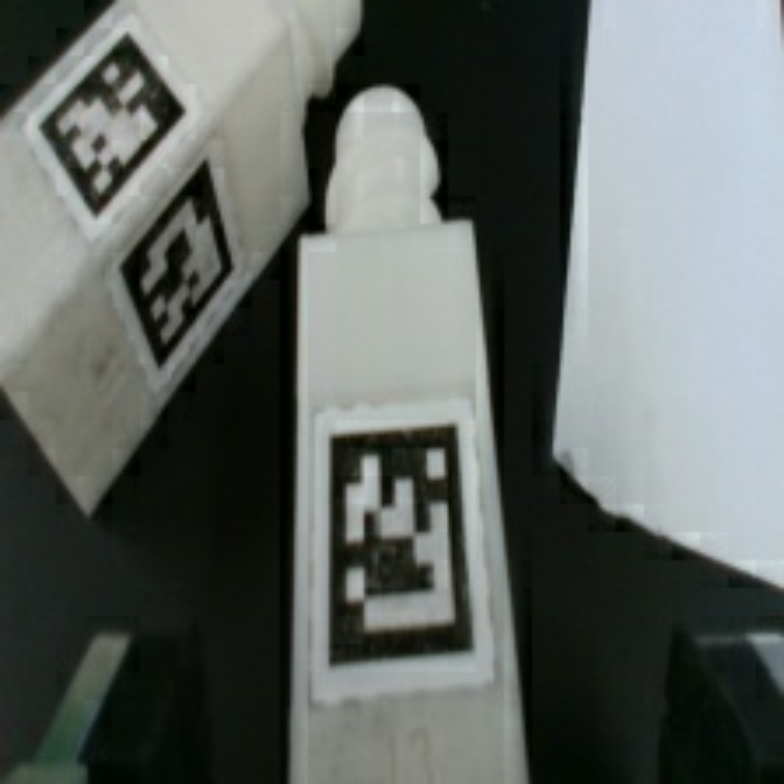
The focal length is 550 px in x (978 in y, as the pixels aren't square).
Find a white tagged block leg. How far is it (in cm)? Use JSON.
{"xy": [407, 666], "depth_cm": 7.5}
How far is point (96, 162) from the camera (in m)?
0.102
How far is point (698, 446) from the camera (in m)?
0.117
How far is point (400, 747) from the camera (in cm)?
7.2
